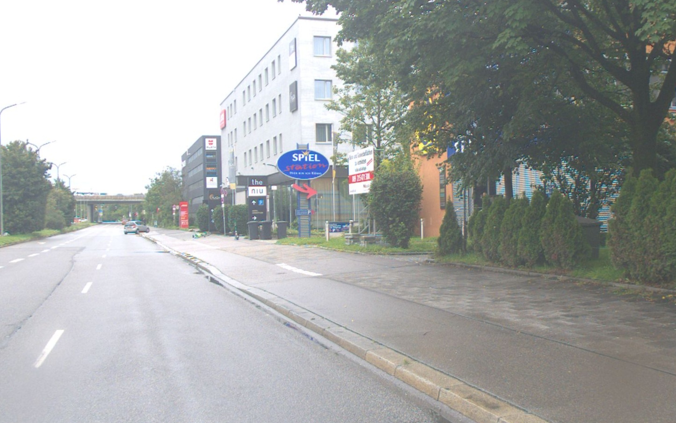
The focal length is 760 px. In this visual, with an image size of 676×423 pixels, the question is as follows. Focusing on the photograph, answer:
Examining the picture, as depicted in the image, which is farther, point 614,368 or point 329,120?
point 329,120

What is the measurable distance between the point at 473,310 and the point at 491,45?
4.09 m

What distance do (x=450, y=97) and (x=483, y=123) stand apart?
3718 millimetres

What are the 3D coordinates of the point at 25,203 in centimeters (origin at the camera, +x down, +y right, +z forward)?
(-72, -2738, 6779)

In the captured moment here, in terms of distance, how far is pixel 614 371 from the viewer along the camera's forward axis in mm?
6614

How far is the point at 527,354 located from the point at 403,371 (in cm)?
126

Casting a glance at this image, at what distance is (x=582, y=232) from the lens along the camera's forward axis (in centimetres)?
1323

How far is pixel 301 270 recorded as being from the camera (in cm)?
2051

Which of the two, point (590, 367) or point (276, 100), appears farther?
point (276, 100)

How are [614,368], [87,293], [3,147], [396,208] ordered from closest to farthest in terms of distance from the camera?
[614,368], [87,293], [396,208], [3,147]

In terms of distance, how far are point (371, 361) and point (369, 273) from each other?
371 inches

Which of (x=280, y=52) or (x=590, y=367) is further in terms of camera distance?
(x=280, y=52)

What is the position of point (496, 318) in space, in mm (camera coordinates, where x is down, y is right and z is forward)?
(1350, 2101, 9929)

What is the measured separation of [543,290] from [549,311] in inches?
83.7

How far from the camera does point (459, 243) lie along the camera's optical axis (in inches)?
730

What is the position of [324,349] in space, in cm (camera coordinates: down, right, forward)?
(156, -16, 901)

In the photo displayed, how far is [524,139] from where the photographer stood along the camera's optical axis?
17693mm

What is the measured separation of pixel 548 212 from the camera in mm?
13881

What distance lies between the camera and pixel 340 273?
733 inches

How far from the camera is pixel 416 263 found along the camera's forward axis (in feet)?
64.2

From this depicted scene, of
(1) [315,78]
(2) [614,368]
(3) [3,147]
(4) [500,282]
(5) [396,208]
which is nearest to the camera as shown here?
(2) [614,368]

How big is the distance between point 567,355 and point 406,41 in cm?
628

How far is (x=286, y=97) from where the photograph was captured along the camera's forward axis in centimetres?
6105
